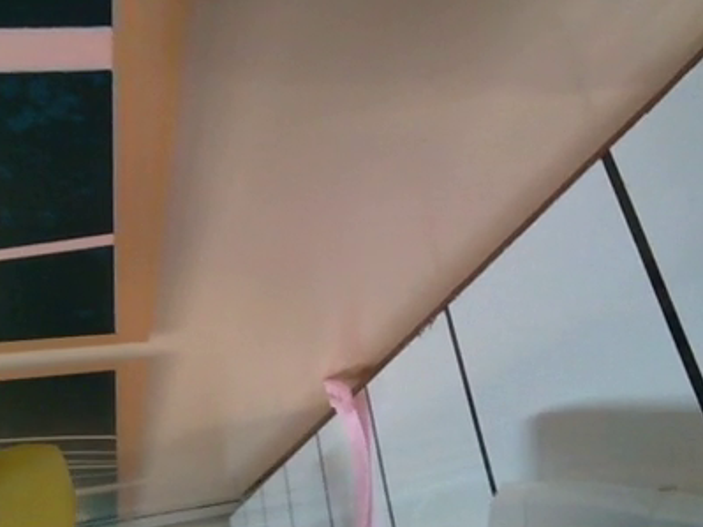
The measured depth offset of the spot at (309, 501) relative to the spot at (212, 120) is 12 inches.
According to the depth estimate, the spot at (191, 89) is 5 inches from the camera.
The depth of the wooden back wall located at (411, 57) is 5 inches.
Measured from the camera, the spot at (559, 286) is 7 inches away.
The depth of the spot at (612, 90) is 6 inches.
